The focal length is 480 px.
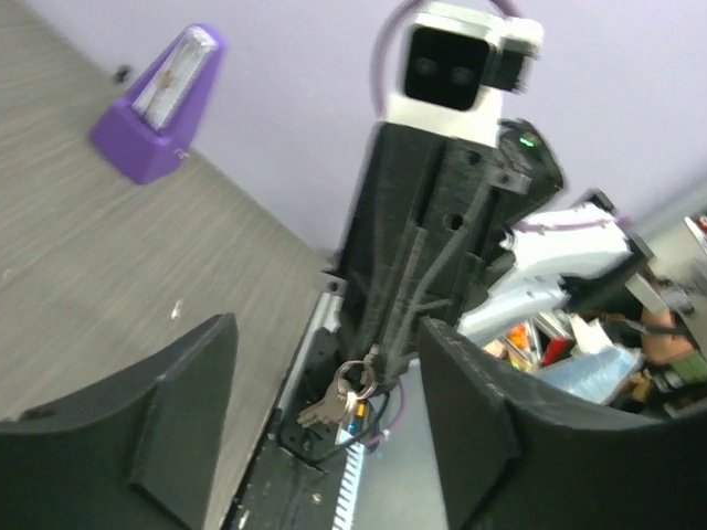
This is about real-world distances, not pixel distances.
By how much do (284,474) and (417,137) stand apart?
15.88 inches

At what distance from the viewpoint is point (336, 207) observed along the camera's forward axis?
80.6 cm

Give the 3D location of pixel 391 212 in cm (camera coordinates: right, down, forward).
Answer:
(1.7, -2.4, 21.6)

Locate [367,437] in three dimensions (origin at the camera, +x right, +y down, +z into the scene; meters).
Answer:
(0.017, 0.221, 0.611)

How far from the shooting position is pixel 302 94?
71.9cm

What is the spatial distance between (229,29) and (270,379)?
19.76 inches

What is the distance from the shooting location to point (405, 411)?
2.294 feet

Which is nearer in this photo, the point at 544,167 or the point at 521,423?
the point at 521,423

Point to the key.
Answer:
(320, 412)

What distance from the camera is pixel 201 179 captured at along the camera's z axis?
0.712 meters

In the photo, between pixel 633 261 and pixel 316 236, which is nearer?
pixel 633 261

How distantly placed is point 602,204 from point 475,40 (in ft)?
1.165

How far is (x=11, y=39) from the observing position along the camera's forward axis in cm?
61.4

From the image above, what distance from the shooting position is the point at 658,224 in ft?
2.421

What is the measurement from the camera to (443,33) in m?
0.223

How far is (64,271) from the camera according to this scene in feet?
1.533

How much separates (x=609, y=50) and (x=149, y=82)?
591mm

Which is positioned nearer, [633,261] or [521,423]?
[521,423]
